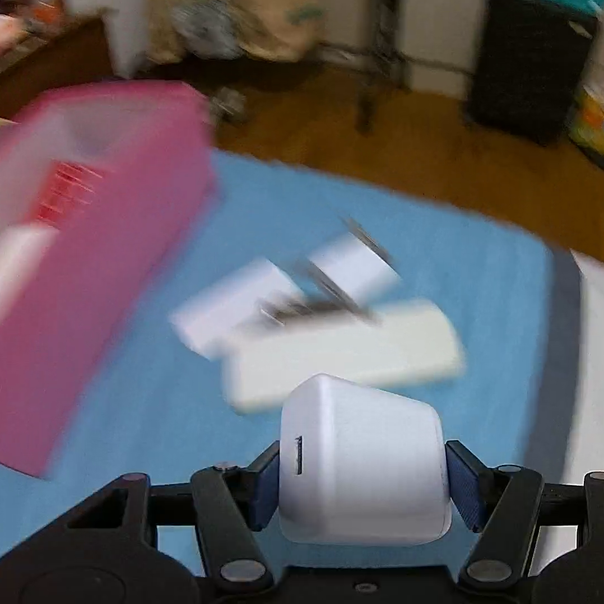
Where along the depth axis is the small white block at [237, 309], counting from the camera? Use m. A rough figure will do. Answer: 0.28 metres
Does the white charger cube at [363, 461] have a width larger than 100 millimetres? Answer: No
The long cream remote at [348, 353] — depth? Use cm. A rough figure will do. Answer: 26 centimetres
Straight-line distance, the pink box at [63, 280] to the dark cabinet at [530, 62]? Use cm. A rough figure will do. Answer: 136 centimetres
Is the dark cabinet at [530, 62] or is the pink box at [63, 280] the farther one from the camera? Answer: The dark cabinet
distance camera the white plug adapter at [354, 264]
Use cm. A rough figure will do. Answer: 31 centimetres
